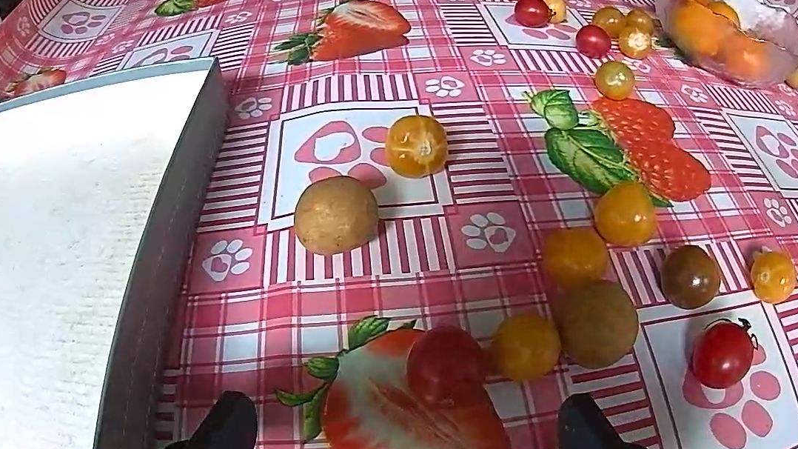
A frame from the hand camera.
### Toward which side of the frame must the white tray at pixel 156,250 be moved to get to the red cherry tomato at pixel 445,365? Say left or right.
right

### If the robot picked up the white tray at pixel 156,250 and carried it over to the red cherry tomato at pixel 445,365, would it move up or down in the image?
down

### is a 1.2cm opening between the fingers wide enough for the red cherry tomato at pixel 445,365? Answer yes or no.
no

